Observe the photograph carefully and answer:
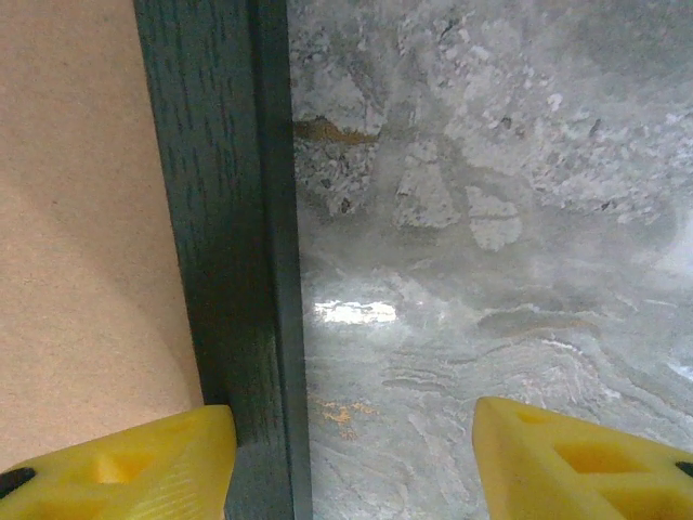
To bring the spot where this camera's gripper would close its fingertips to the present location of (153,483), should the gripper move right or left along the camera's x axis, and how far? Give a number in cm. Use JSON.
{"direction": "left", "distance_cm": 2.9}

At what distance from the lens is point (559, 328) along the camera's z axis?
0.108 m

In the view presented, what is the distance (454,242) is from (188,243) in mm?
59

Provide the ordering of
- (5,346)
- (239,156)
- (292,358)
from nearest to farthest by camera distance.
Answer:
1. (239,156)
2. (292,358)
3. (5,346)

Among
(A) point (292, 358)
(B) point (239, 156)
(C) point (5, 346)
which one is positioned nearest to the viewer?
(B) point (239, 156)

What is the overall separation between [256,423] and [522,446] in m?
0.057

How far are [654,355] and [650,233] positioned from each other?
0.116 ft

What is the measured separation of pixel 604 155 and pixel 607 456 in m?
0.060

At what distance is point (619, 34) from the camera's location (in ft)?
0.264

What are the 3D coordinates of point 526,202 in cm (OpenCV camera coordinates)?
(4.0, -1.3, 9.5)

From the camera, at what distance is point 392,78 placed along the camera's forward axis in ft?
0.282

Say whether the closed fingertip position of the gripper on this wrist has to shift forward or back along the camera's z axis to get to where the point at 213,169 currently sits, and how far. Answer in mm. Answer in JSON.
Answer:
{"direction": "back", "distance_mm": 18}

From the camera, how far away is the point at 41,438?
0.428ft

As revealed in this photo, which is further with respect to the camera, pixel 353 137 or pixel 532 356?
pixel 532 356

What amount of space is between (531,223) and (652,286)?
35mm

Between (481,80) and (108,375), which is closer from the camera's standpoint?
(481,80)

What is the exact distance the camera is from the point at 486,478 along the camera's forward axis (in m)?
0.086

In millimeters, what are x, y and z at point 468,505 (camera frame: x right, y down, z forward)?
(39, 79, 135)

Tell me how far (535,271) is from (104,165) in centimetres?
10.4

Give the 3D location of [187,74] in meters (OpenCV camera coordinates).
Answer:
(-0.026, -0.031, 0.069)

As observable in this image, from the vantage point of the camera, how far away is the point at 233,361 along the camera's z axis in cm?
9.1

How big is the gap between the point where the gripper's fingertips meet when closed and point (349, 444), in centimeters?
4.0

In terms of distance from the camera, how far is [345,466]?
0.131 m

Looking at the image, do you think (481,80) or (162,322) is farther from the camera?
(162,322)

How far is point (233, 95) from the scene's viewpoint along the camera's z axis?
6.9 centimetres

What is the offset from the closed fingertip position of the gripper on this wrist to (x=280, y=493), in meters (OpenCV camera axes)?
(-0.018, 0.023, 0.013)

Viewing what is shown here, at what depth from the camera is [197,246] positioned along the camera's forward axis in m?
0.082
